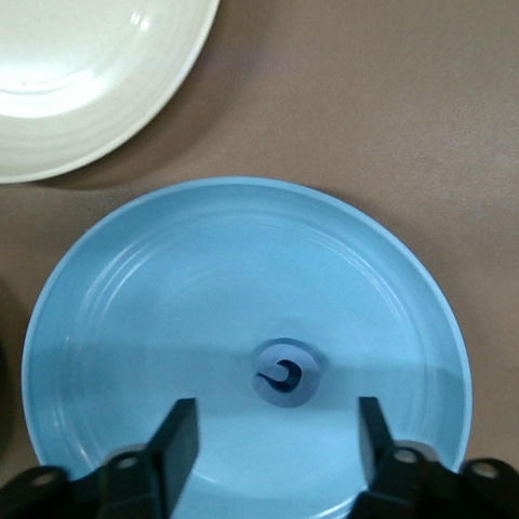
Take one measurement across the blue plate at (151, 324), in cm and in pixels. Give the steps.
True size: about 19.1 cm
Edge pixels: (24, 348), (465, 348)
Apparent size = 465 - 24 = 441 px
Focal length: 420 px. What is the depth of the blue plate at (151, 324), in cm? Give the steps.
Depth = focal length * true size / apparent size = 420 * 19.1 / 441 = 18.2 cm
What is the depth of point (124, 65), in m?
0.179
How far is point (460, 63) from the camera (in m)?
0.177
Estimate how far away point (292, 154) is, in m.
0.187
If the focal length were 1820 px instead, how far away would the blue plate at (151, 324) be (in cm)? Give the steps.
Depth = focal length * true size / apparent size = 1820 * 19.1 / 441 = 78.8 cm
